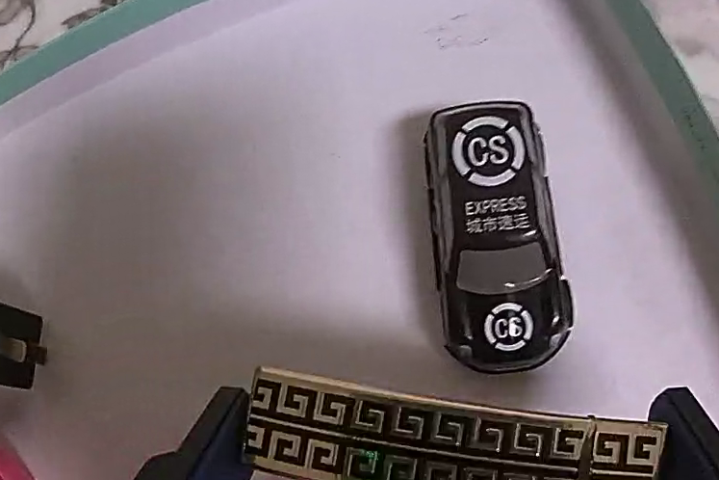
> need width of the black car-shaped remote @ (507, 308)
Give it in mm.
The black car-shaped remote @ (507, 308) has a width of 29 mm.
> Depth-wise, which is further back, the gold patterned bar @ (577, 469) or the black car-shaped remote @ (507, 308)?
Of the gold patterned bar @ (577, 469) and the black car-shaped remote @ (507, 308), the one sitting further away is the black car-shaped remote.
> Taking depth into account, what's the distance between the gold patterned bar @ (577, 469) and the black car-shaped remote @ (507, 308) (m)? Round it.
The direct distance between the gold patterned bar @ (577, 469) and the black car-shaped remote @ (507, 308) works out to 0.05 m.
